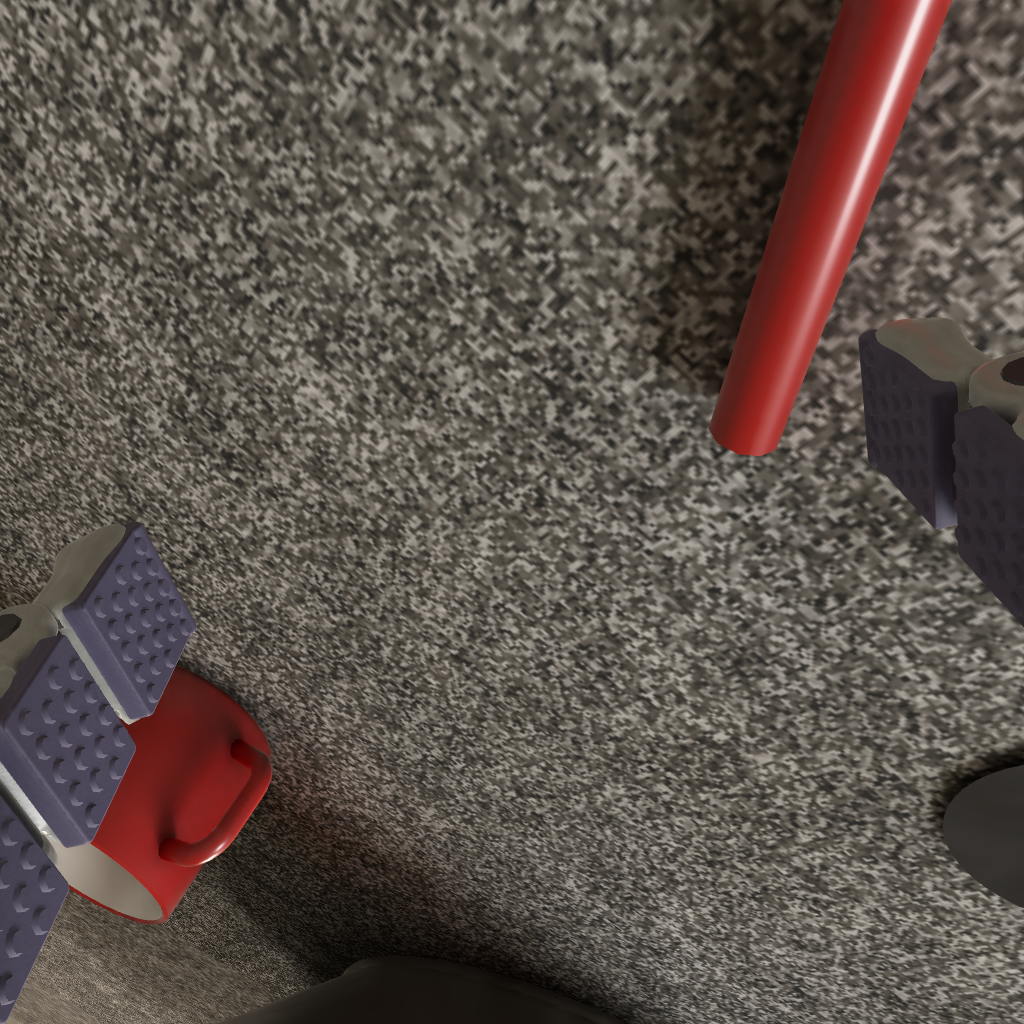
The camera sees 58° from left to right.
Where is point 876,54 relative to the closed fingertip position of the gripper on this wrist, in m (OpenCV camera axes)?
(0.071, -0.084, 0.026)

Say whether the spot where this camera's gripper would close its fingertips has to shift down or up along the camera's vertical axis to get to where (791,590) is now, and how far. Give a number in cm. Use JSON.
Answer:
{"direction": "down", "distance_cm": 2.9}

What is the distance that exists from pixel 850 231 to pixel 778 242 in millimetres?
16

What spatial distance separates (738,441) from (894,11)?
4.16 inches

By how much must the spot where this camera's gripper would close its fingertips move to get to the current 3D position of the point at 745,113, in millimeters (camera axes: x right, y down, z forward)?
(55, -87, 61)

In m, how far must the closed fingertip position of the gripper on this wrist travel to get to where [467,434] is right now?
0.163

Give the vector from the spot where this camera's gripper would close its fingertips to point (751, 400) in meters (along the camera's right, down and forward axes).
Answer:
(0.063, -0.025, 0.086)

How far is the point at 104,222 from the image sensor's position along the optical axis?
0.312 m

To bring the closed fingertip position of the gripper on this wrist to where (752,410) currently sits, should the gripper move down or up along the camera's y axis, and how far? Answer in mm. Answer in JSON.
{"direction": "up", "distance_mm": 22}

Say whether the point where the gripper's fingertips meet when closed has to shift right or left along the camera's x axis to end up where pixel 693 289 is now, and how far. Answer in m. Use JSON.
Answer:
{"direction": "right", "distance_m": 0.050}

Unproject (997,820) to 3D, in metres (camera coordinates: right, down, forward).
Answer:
(0.171, 0.109, 0.325)

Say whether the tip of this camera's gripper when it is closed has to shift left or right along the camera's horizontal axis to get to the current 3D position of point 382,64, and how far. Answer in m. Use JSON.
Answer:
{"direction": "left", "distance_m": 0.032}

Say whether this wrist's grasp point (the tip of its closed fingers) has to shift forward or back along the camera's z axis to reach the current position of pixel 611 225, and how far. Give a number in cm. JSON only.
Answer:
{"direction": "forward", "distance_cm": 9.2}

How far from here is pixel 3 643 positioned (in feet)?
0.405

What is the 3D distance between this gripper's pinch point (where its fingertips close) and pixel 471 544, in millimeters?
197

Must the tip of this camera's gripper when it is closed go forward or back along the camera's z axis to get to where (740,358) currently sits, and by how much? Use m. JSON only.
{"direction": "forward", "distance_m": 0.083}

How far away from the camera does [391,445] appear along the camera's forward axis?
12.92 inches

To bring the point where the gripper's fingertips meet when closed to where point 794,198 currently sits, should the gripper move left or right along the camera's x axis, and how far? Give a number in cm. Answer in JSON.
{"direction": "right", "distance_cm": 6.3}

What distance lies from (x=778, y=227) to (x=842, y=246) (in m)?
0.015

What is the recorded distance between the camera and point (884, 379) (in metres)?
0.132
